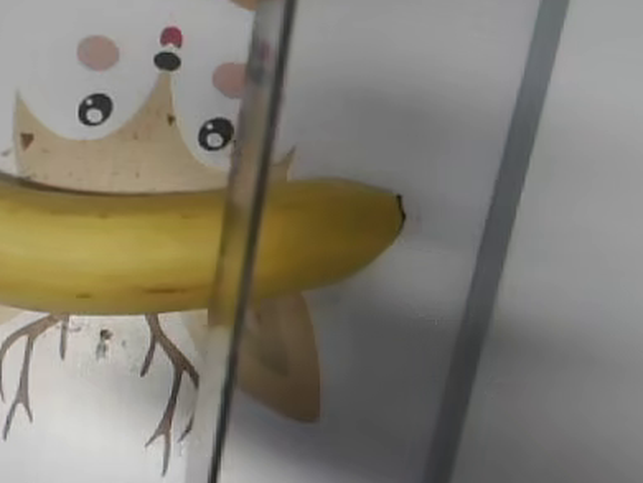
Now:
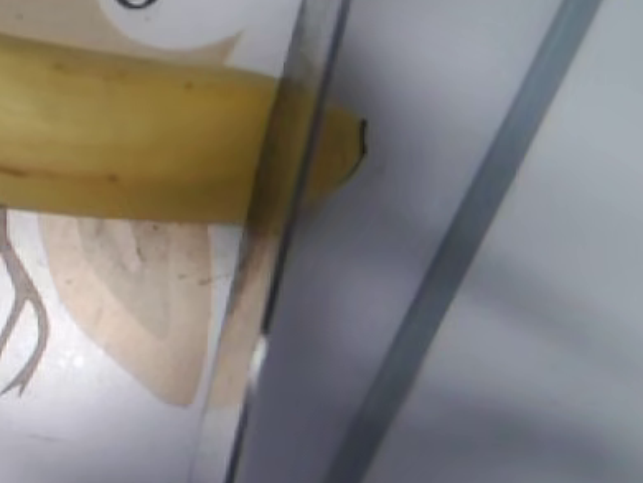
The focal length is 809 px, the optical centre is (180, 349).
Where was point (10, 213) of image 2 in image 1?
[160, 314]
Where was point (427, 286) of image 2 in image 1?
[476, 293]
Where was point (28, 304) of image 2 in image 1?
[185, 373]
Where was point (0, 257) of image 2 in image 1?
[159, 344]
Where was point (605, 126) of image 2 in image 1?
[584, 144]
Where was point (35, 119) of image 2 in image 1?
[176, 253]
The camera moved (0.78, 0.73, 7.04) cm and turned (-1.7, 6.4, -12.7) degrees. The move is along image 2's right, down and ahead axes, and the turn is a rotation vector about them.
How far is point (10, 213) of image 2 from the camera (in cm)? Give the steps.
In image 1: (160, 314)
Lens distortion: small
With the camera's turn undone = (160, 314) rotated by (1.7, -6.4, 12.7) degrees = (81, 276)
Shift in x = 81 − 10 = 71 px
Pixels from centre = 81 − 180 = -99 px
Depth = (focal length × move right − pixels from centre × move ahead) / shift = (809 × 0.78 − (-99) × 7.04) / 71 = (631.02 − (-696.96)) / 71 = 1327.98 / 71 = 18.7 cm
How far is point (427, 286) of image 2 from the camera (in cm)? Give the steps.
In image 1: (476, 293)
Lens distortion: small
With the camera's turn undone = (476, 293) rotated by (1.7, -6.4, 12.7) degrees = (386, 326)
Shift in x = 386 − 427 = -41 px
Pixels from centre = 386 − 180 = 206 px
Depth = (focal length × move right − pixels from centre × move ahead) / shift = (809 × 0.78 − 206 × 7.04) / (-41) = (631.02 − 1450.24) / (-41) = -819.22 / (-41) = 20.0 cm
